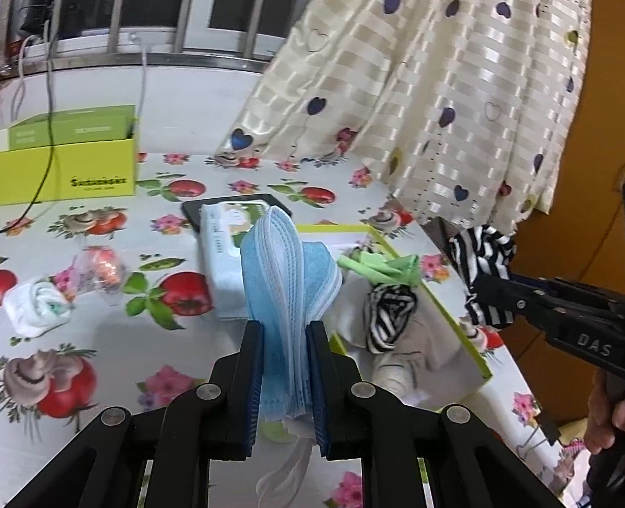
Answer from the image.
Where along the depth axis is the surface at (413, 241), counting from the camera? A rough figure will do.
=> 49 centimetres
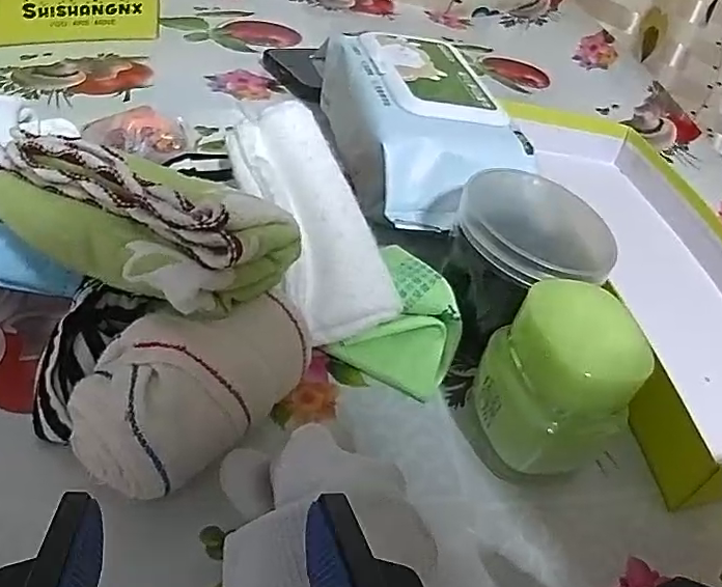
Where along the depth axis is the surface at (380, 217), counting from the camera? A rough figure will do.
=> 31 centimetres
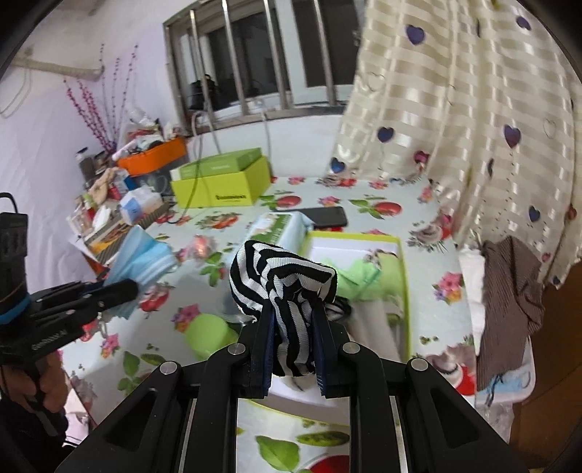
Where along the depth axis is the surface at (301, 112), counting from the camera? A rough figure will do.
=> 55 centimetres
